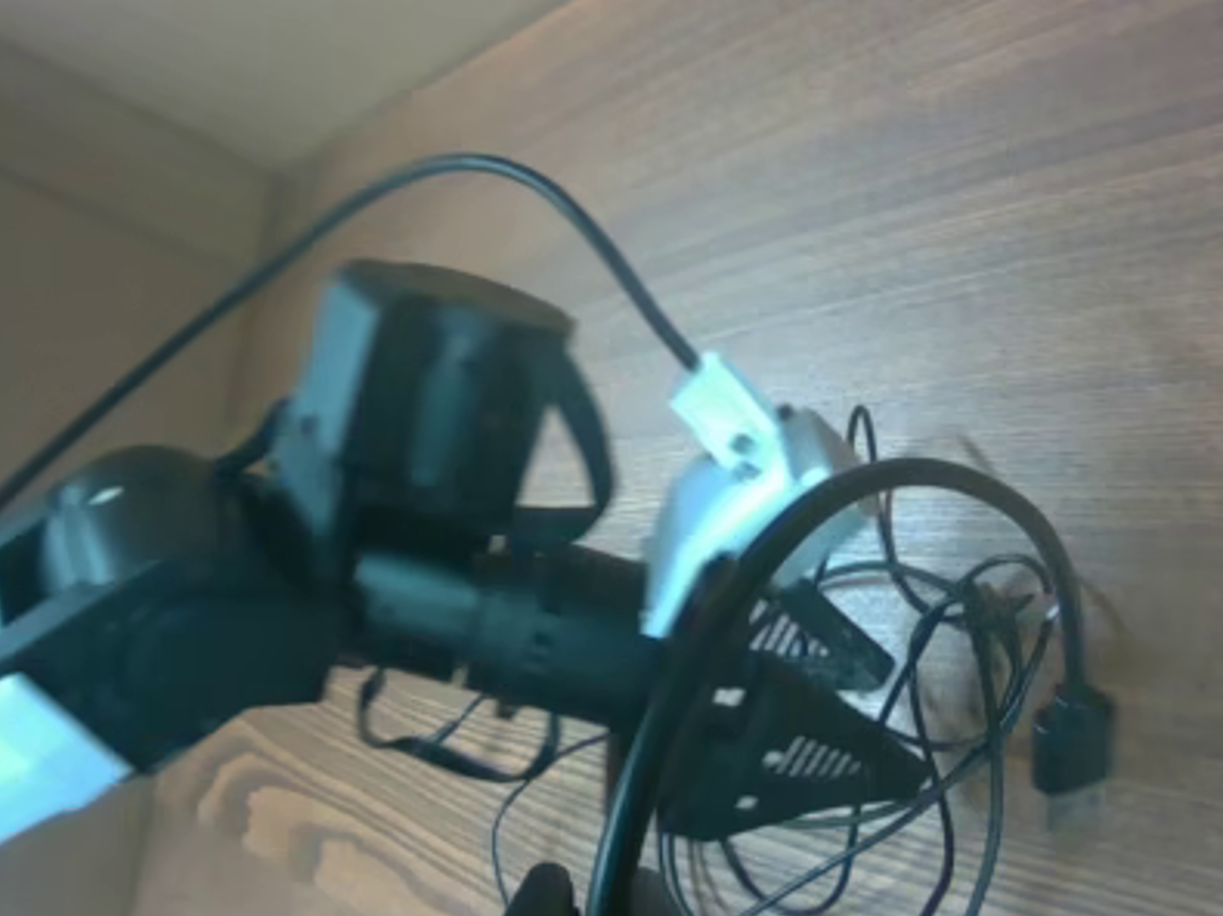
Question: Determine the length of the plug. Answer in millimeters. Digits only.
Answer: 47

